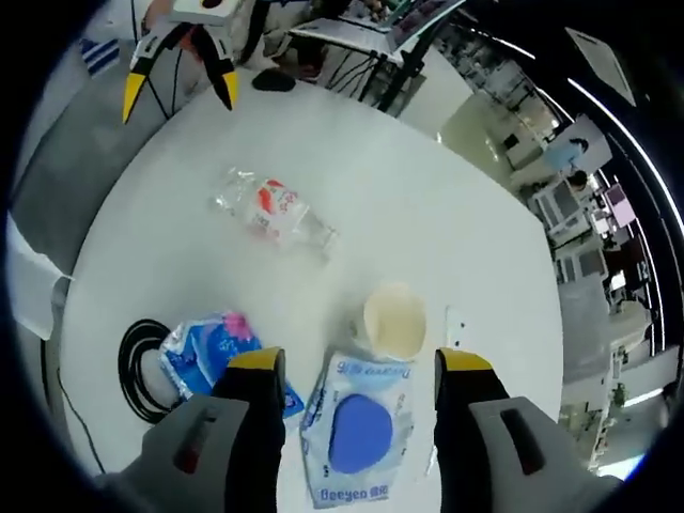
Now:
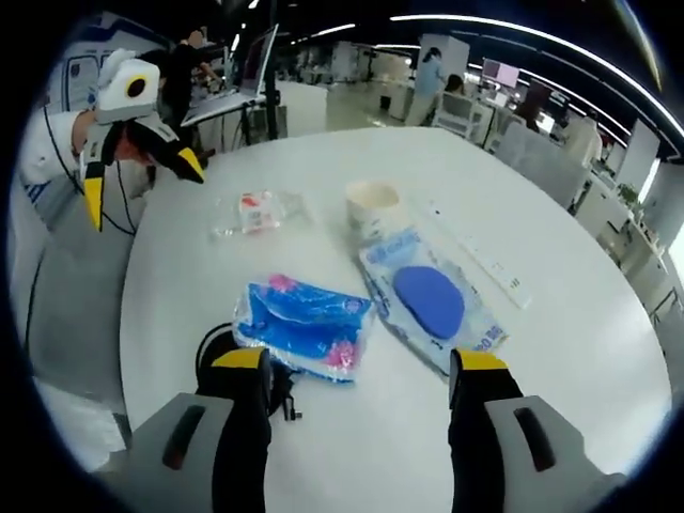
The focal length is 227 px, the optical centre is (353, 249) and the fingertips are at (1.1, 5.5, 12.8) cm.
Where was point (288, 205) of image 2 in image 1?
[312, 232]
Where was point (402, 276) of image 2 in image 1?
[354, 402]
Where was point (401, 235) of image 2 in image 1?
[392, 365]
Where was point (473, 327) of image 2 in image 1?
[369, 478]
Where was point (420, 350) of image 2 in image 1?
[309, 467]
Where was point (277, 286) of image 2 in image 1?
[227, 326]
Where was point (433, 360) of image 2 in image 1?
[311, 481]
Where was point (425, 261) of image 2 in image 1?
[390, 402]
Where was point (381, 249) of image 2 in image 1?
[359, 366]
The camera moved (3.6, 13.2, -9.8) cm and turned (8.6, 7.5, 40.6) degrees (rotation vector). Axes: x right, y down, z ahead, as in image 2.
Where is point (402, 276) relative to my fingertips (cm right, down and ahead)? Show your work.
In image 1: (354, 402)
Lens distortion: too large to triangulate
Depth by eye ≈ 28.8 cm
Right of the camera = (x - centre x) * depth / focal length = (402 - 353) * 28.8 / 227 = 6.2 cm
Down from the camera = (y - centre y) * depth / focal length = (276 - 249) * 28.8 / 227 = 3.4 cm
From the fingertips = (right, down, depth) - fingertips = (6.2, 3.4, 28.8) - (1.1, 5.5, 12.8) = (5.1, -2.1, 16.0) cm
If I closed now, would that point be between the fingertips? no
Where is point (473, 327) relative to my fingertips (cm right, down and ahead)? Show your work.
In image 1: (369, 478)
Lens distortion: too large to triangulate
Depth by eye ≈ 23.7 cm
Right of the camera ≈ 14.6 cm
Down from the camera ≈ 9.5 cm
From the fingertips = (right, down, depth) - fingertips = (14.6, 9.5, 23.7) - (1.1, 5.5, 12.8) = (13.5, 4.0, 10.9) cm
If I closed now, would that point be between the fingertips? no
